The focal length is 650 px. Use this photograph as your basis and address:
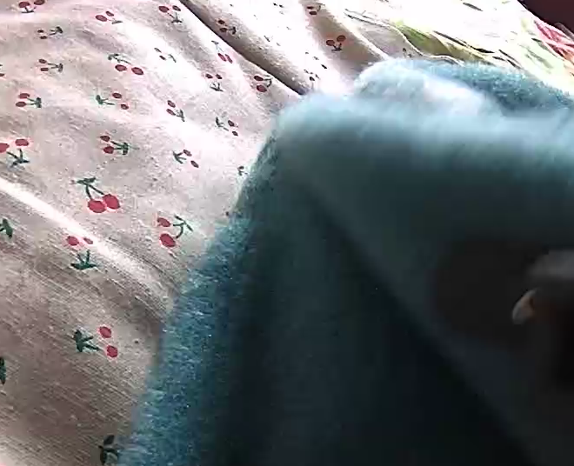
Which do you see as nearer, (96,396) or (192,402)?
(192,402)

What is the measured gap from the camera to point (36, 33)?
0.891 ft

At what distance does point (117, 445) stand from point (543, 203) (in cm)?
12.1

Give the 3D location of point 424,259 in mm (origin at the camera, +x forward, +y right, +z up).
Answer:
(108, 23, -4)

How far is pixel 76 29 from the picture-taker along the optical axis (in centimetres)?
27.9

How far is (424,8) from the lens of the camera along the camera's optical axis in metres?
0.68

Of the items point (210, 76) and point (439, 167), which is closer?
point (439, 167)

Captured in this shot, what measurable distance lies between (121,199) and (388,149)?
0.12 meters

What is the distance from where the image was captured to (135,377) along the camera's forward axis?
171 mm

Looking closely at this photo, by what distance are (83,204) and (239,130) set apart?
112 mm

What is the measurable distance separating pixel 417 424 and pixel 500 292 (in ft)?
0.15

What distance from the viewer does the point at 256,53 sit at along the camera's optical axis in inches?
13.83

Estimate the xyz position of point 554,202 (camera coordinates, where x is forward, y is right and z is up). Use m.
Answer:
(0.086, 0.037, 0.005)

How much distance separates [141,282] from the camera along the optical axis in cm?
19.2

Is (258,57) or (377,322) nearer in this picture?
(377,322)

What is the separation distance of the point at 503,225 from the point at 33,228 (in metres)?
0.14

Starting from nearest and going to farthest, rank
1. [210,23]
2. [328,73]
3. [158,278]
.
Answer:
1. [158,278]
2. [210,23]
3. [328,73]

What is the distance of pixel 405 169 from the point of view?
11.1 centimetres

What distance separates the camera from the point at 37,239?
184mm

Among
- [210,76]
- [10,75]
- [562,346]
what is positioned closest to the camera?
[562,346]

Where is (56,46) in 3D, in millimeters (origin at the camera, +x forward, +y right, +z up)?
(267, -102, 84)

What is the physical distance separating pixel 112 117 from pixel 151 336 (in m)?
0.10

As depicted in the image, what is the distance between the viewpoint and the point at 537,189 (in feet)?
0.29
